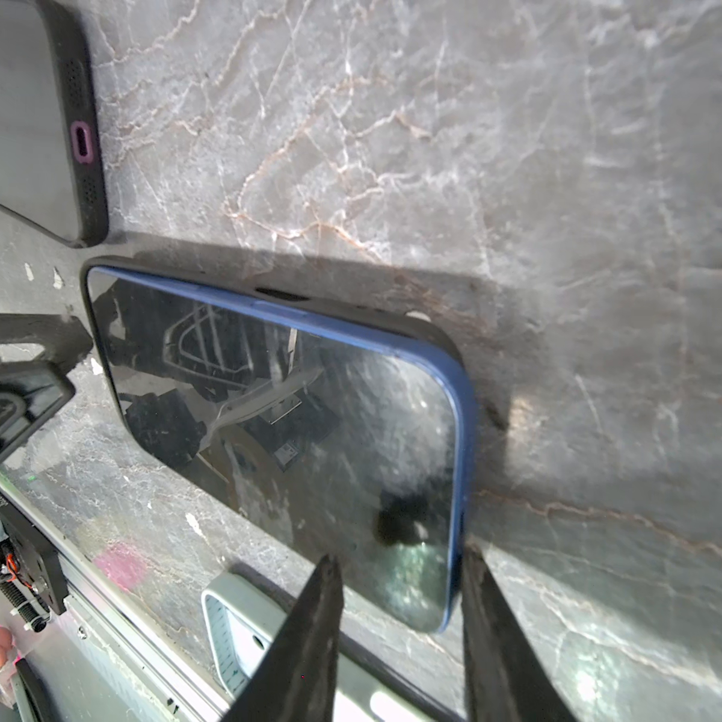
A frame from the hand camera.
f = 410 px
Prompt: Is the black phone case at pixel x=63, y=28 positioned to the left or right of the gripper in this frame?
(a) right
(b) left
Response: (b) left

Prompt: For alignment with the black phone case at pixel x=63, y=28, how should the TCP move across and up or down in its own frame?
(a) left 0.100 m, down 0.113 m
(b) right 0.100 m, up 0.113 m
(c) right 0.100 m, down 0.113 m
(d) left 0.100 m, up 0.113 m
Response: (d) left 0.100 m, up 0.113 m

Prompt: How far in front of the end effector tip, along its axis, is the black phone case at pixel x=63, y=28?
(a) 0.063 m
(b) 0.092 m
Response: (b) 0.092 m

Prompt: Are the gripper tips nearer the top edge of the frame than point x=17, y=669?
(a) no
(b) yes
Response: (b) yes

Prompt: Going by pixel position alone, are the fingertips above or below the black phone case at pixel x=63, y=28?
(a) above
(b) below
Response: (b) below

